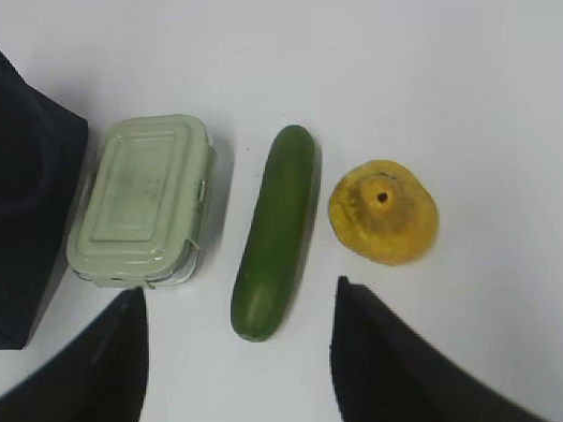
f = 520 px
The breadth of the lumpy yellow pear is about 7 cm.
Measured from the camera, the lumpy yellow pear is 32 cm away.
